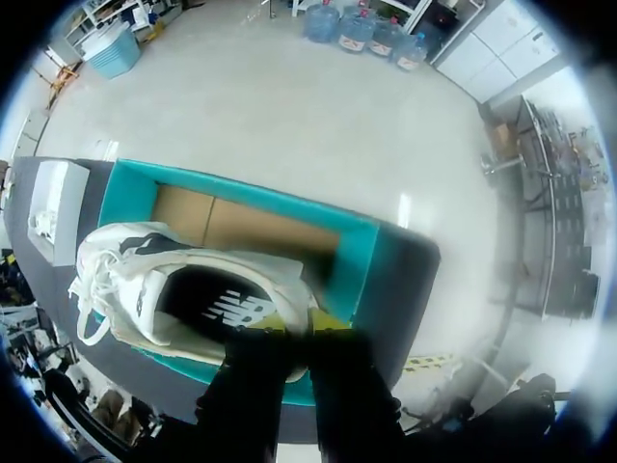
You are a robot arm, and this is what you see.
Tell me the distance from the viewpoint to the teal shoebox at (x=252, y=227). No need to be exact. roughly 369 millimetres
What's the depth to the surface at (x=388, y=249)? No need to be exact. roughly 400 millimetres
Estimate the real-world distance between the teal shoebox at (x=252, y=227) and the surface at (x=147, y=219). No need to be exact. roughly 228 millimetres
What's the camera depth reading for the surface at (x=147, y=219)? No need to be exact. roughly 326 millimetres
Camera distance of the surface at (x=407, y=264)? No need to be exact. roughly 405 millimetres
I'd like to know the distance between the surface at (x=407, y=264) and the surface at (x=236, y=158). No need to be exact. roughly 425 millimetres
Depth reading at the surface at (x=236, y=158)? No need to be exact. roughly 370 millimetres
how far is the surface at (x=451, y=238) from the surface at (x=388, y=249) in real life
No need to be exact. roughly 214 millimetres
